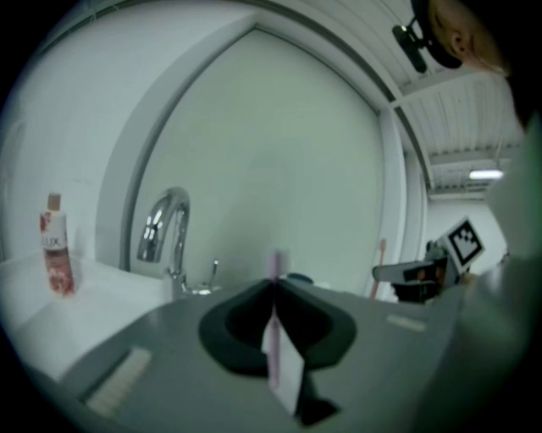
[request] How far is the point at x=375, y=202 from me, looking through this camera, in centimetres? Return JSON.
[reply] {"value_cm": 85.7}
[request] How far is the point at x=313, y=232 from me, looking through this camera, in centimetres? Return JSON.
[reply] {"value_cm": 58.9}
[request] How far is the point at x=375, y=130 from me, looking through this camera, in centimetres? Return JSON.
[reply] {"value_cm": 92.2}
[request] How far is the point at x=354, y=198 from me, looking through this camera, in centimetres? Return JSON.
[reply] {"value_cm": 72.2}
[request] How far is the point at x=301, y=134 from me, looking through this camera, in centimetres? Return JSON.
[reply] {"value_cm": 55.3}
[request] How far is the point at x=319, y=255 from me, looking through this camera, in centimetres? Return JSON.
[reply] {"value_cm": 61.2}
